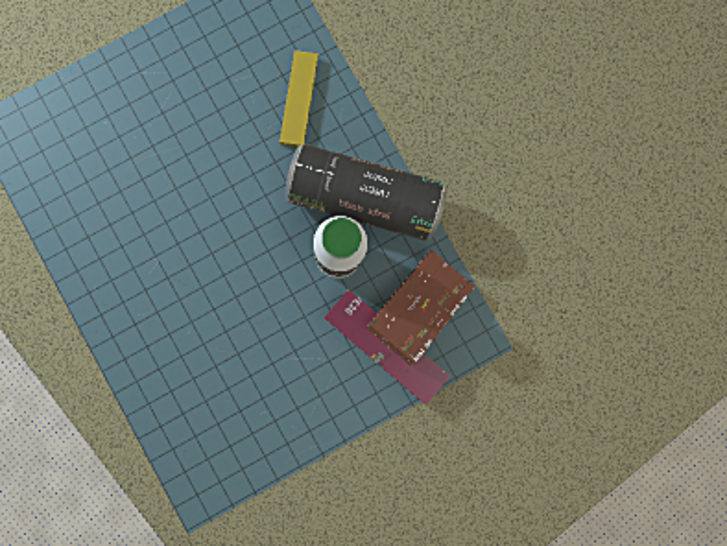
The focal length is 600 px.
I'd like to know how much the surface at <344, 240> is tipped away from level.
Approx. 0 deg.
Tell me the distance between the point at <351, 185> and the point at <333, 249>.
Approx. 8 centimetres.
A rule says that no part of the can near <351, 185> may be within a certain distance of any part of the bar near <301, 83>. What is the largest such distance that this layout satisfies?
Approx. 1 centimetre.
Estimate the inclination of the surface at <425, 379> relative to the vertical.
Approx. 90 deg.
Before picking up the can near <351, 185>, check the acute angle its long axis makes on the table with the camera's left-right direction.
Approx. 15 deg.
